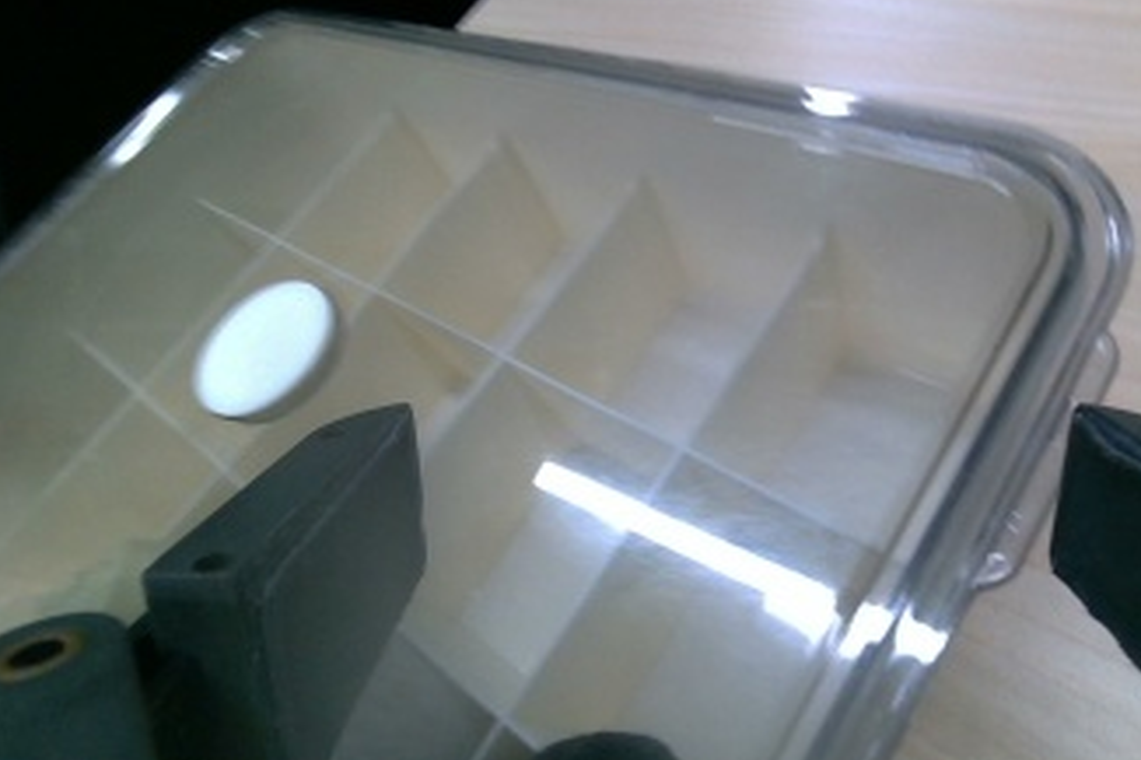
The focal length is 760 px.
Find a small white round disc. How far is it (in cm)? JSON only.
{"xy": [264, 348], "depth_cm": 16.5}
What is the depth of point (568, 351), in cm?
20.5
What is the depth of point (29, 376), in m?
0.252
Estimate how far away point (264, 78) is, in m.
0.277
